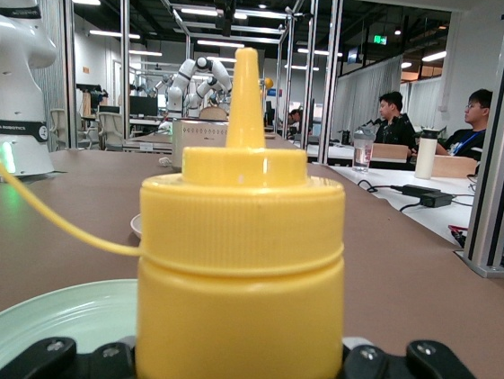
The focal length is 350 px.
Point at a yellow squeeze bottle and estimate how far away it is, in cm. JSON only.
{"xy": [240, 287], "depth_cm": 7.9}
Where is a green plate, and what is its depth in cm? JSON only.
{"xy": [92, 313], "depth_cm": 32.0}
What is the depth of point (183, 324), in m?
0.081
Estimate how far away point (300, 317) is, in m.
0.084
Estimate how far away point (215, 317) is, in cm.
7.9
